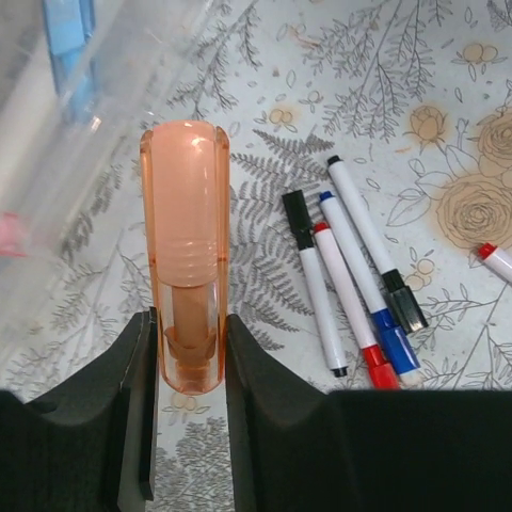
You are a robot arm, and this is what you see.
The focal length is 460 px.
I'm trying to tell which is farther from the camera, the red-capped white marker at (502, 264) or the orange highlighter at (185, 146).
The red-capped white marker is further.
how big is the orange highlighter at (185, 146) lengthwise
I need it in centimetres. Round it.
9cm end to end.
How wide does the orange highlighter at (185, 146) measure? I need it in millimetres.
That'd be about 24mm.
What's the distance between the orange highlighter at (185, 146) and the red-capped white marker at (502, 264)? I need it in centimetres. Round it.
My estimate is 18cm.
